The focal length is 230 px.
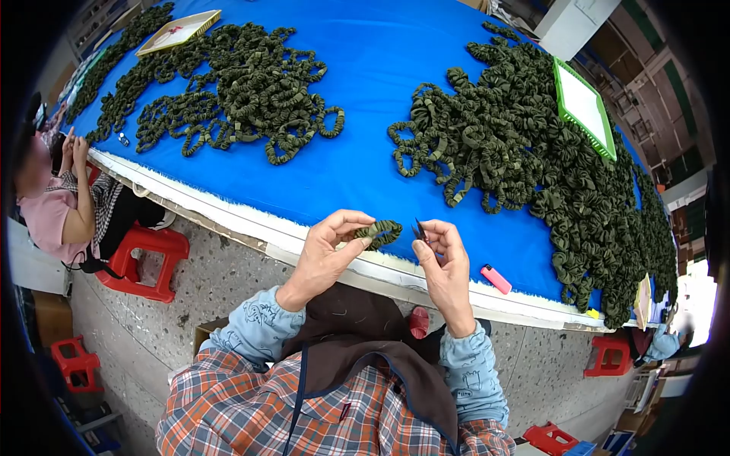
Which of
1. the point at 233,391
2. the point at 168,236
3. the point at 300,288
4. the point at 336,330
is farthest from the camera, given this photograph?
the point at 168,236

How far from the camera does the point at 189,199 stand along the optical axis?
352mm

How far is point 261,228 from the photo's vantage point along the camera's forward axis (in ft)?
1.198

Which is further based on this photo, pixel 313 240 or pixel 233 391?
pixel 313 240

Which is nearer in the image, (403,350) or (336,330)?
(403,350)

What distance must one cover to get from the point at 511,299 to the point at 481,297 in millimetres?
81

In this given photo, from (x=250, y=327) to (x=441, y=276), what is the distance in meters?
0.268

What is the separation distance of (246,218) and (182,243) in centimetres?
104.2

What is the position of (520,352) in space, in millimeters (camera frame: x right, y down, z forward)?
(1050, 881, 1159)

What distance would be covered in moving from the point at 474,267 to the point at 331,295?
32.2 cm

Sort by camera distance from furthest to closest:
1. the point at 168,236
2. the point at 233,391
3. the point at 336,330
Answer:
the point at 168,236, the point at 336,330, the point at 233,391

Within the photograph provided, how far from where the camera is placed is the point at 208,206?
14.12 inches

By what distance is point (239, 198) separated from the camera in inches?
14.72

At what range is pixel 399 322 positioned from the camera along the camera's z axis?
599 millimetres

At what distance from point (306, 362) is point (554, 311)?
0.542 meters

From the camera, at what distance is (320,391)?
0.636 feet

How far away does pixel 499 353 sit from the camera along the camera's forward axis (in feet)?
3.710

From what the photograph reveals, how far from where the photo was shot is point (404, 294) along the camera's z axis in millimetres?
375

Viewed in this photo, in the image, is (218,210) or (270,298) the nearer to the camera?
(270,298)

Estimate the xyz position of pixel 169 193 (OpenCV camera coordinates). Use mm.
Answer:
(-408, -62, 352)

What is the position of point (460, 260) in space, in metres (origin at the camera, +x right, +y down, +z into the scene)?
(0.116, 0.046, 0.271)

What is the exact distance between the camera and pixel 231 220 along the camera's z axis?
36.2 cm

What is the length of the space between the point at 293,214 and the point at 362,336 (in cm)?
32.1
